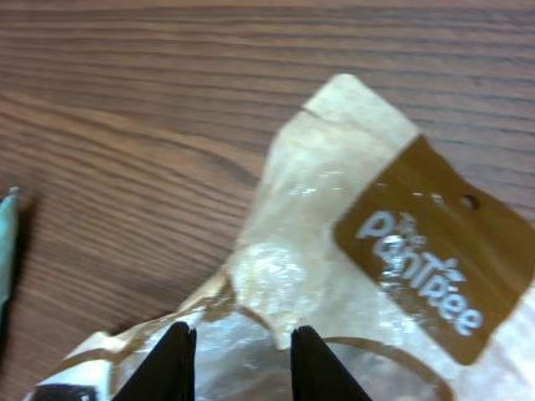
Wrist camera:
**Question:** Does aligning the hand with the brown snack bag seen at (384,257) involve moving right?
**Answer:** yes

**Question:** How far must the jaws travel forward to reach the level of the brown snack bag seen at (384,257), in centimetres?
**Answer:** ~5.5 centimetres

